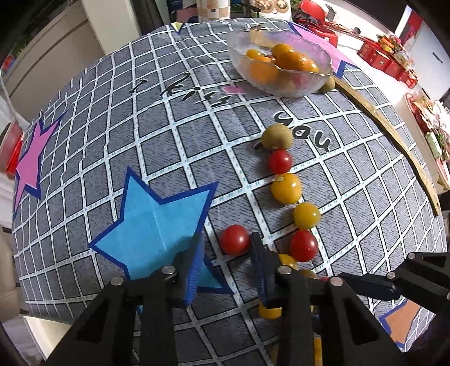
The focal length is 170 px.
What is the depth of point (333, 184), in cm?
13.4
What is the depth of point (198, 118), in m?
0.153
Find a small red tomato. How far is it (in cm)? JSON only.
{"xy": [303, 248], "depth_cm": 10.5}
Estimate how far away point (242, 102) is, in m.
0.159
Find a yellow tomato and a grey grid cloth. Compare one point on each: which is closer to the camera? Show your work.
Yellow tomato: at (286, 187), depth ≈ 11.6 cm
Grey grid cloth: at (182, 151), depth ≈ 14.4 cm
Depths: 11.6 < 14.4
Answer: yellow tomato
